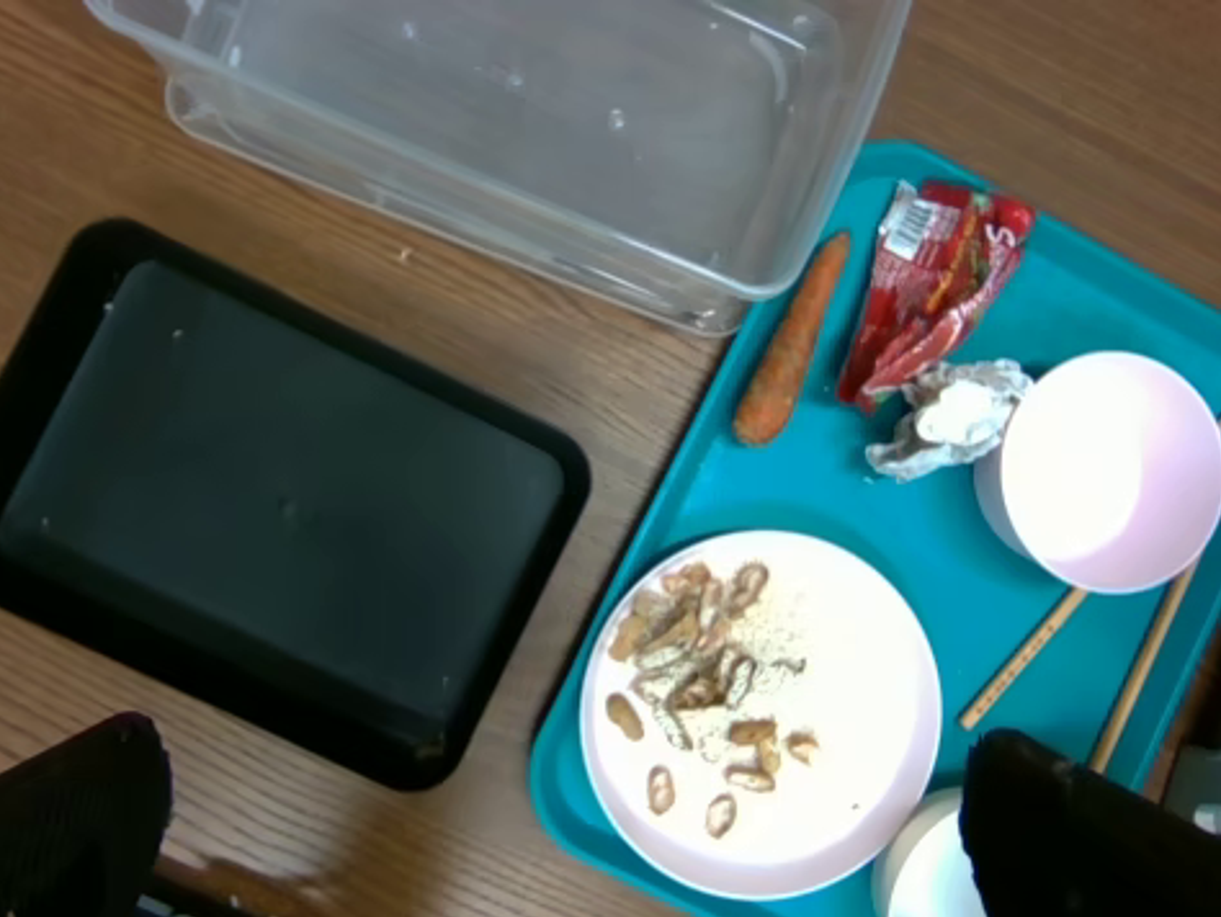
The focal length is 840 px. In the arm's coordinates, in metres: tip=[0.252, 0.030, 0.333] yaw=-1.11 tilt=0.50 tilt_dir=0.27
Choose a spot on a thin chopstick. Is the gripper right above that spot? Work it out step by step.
Thin chopstick: at (1011, 671)
Spot straight below the gripper: (499, 554)
Offset right in the image ≈ 0.275 m
Offset up in the image ≈ -0.062 m
Image right, in the arm's axes = (cos(yaw), sin(yaw)) = (cos(-1.11), sin(-1.11)) = (0.445, -0.896)
Image up, in the arm's axes = (-sin(yaw), cos(yaw)) = (0.896, 0.445)
Move = offset right * image right + offset up * image up = 0.275 * (0.445, -0.896) + (-0.062) * (0.896, 0.445) = (0.067, -0.274) m
Goal = tip + move = (0.252, 0.030) + (0.067, -0.274) = (0.319, -0.244) m
Distance to move = sqrt(0.067^2 + (-0.274)^2) = 0.282 m
Lined up (within 0.02 m)? 0.282 >= 0.02, so no
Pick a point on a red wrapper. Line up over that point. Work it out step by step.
Red wrapper: at (954, 233)
Spot straight below the gripper: (499, 554)
Offset right in the image ≈ 0.237 m
Offset up in the image ≈ 0.171 m
Image right, in the arm's axes = (cos(yaw), sin(yaw)) = (cos(-1.11), sin(-1.11)) = (0.445, -0.896)
Image up, in the arm's axes = (-sin(yaw), cos(yaw)) = (0.896, 0.445)
Move = offset right * image right + offset up * image up = 0.237 * (0.445, -0.896) + 0.171 * (0.896, 0.445) = (0.259, -0.136) m
Goal = tip + move = (0.252, 0.030) + (0.259, -0.136) = (0.511, -0.106) m
Distance to move = sqrt(0.259^2 + (-0.136)^2) = 0.293 m
Already lined up (within 0.02 m)? 0.293 >= 0.02, so no
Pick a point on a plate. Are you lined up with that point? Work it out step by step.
Plate: at (815, 828)
Spot straight below the gripper: (499, 554)
Offset right in the image ≈ 0.167 m
Offset up in the image ≈ -0.142 m
Image right, in the arm's axes = (cos(yaw), sin(yaw)) = (cos(-1.11), sin(-1.11)) = (0.445, -0.896)
Image up, in the arm's axes = (-sin(yaw), cos(yaw)) = (0.896, 0.445)
Move = offset right * image right + offset up * image up = 0.167 * (0.445, -0.896) + (-0.142) * (0.896, 0.445) = (-0.053, -0.213) m
Goal = tip + move = (0.252, 0.030) + (-0.053, -0.213) = (0.199, -0.183) m
Distance to move = sqrt((-0.053)^2 + (-0.213)^2) = 0.219 m
Lined up (within 0.02 m)? 0.219 >= 0.02, so no
